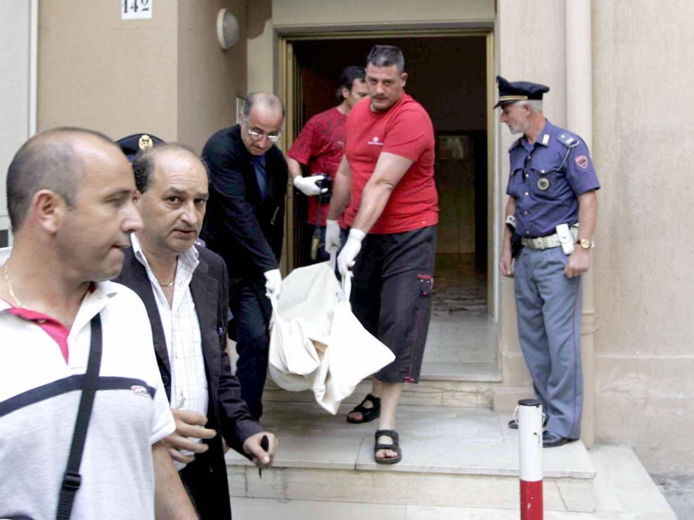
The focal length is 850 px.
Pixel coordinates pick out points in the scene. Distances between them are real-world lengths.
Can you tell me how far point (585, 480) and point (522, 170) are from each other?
1638 mm

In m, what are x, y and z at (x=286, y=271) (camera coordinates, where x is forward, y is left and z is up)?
(6.82, 0.49, -0.09)

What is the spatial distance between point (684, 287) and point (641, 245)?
0.35 m

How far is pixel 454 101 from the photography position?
12277 mm

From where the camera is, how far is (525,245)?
15.1 feet

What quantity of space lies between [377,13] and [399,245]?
8.90 feet

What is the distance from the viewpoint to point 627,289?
4967mm

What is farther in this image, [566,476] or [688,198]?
[688,198]

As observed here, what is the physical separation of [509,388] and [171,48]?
285 cm

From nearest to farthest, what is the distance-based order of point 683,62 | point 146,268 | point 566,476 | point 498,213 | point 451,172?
point 146,268, point 566,476, point 683,62, point 498,213, point 451,172

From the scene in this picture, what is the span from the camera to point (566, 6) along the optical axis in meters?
4.81

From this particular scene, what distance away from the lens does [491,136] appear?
21.0 feet

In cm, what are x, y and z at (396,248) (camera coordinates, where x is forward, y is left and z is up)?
(432, -25, 6)

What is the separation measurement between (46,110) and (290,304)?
7.08ft

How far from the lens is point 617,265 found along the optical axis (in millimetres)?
4964

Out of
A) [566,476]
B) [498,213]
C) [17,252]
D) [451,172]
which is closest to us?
[17,252]

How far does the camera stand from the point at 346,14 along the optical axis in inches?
250

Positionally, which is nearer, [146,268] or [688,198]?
[146,268]

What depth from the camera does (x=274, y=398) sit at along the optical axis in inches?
202

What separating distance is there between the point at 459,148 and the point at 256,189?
9395mm

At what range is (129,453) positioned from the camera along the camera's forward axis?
1.63m

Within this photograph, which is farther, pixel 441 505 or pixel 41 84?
pixel 41 84

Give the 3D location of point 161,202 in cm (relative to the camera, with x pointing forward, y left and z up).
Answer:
(244, 53, 16)
